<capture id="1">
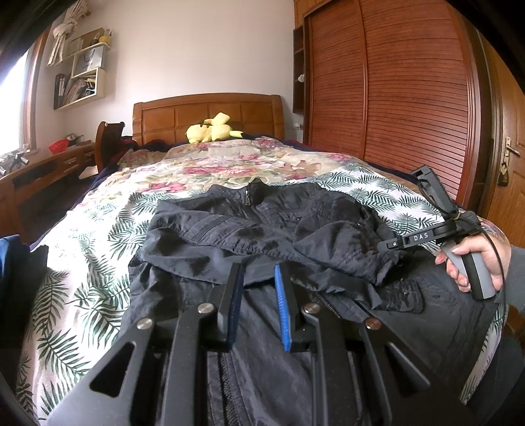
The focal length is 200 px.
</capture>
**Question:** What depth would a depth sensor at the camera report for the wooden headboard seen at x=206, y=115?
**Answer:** 162.8 cm

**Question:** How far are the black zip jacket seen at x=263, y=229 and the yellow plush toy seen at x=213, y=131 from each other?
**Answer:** 142.7 cm

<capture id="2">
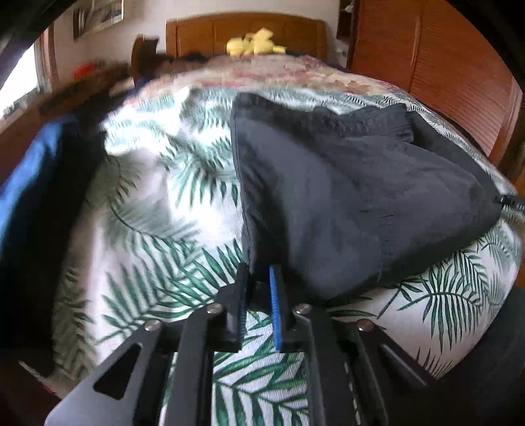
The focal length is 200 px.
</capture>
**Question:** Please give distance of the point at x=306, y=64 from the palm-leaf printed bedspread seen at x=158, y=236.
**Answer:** 159.0 cm

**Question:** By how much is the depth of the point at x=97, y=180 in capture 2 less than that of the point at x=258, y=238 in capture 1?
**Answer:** 14.2 cm

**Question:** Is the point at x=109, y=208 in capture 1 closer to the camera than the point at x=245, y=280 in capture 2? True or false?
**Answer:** False

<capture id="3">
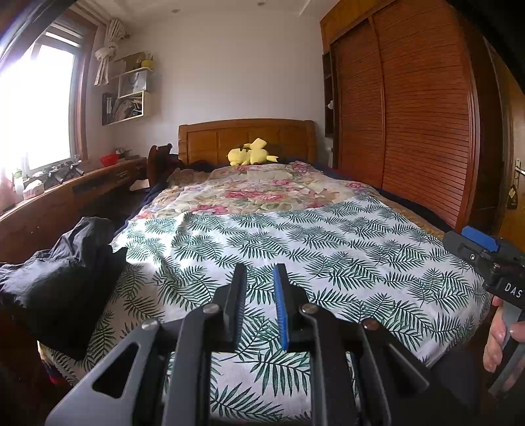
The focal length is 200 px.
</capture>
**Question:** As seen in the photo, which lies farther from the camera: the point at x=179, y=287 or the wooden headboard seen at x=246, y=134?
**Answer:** The wooden headboard seen at x=246, y=134

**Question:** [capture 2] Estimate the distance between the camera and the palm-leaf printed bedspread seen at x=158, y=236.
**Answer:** 16.2 cm

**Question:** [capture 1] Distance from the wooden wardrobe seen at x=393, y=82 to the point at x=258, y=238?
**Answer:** 109.0 cm

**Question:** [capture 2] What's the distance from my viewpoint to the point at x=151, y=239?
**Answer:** 15.9 cm

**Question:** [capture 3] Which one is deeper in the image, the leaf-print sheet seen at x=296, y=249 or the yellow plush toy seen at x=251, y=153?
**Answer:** The yellow plush toy

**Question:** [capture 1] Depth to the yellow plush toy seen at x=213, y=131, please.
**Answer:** 153.4 cm

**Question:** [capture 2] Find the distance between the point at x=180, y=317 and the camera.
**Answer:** 11.6 cm

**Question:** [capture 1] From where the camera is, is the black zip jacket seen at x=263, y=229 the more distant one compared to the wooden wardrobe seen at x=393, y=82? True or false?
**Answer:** False

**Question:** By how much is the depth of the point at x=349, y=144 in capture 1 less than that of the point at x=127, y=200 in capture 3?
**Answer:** 21.4 cm

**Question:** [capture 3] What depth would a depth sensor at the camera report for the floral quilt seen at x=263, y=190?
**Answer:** 130.2 cm

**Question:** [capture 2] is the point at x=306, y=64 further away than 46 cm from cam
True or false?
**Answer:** True

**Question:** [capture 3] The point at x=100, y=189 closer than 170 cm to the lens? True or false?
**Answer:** True

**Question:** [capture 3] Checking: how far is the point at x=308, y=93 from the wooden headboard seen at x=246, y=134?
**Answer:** 88.7 cm

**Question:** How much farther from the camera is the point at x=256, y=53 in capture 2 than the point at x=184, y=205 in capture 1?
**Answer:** 71.2 cm

